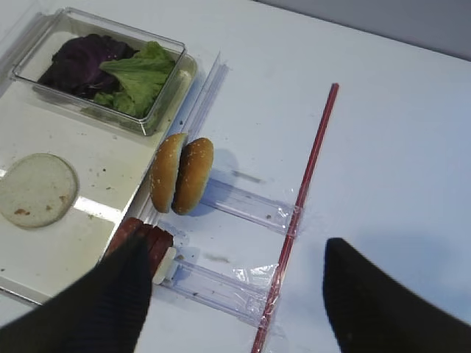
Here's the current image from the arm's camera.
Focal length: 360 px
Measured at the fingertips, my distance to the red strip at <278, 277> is 32.1 centimeters.
